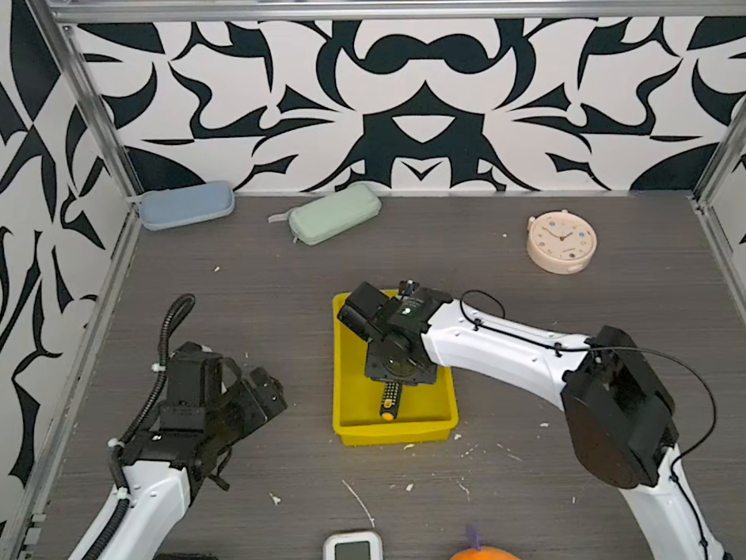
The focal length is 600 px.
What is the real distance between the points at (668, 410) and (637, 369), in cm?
5.8
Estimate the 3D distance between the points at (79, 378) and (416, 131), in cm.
75.2
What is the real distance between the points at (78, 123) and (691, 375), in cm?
106.6
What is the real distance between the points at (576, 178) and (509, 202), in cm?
14.7
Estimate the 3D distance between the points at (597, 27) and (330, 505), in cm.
86.6
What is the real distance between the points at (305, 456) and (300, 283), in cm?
33.6
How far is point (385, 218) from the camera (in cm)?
119.1
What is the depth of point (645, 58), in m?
1.048
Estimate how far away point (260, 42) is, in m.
1.018
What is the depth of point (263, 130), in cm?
115.9
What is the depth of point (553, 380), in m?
0.554
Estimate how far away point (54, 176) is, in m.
1.003
